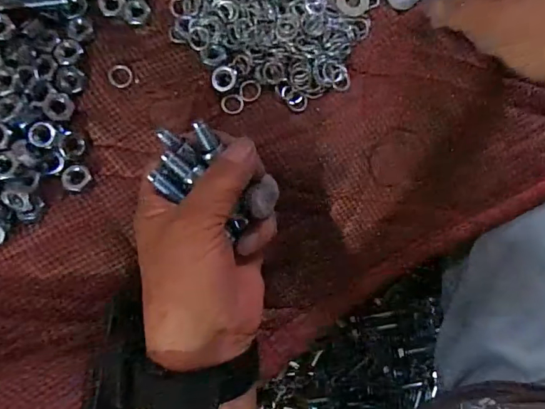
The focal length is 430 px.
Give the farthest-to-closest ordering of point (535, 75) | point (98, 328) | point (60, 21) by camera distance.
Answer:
point (60, 21) → point (98, 328) → point (535, 75)

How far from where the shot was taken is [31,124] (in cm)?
27.3

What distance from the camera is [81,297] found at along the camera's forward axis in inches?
10.38

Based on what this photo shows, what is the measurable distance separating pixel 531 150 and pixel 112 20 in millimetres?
301

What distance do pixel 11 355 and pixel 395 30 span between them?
30.1 cm

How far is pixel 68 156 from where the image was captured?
275 millimetres

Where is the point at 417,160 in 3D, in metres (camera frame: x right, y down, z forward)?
(0.103, -0.032, 0.296)

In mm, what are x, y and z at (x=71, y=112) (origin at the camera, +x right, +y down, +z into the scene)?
(-121, -56, 279)

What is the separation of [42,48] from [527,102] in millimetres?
318

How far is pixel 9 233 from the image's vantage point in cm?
26.6

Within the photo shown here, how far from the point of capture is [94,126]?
0.280 metres

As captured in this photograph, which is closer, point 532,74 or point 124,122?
point 532,74

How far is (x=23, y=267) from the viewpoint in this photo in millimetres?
264

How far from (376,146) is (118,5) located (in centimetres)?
19.0

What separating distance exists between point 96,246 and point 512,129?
0.289 m

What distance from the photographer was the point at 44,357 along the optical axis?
251 mm

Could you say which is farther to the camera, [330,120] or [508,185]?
[508,185]

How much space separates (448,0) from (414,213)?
142 millimetres

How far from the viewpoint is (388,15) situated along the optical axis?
0.284 metres

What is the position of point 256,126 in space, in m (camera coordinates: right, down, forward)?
(-0.009, -0.050, 0.279)

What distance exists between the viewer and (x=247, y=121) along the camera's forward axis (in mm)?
279

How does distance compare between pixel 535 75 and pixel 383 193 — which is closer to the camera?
pixel 535 75

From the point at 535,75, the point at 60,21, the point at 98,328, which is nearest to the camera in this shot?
the point at 535,75
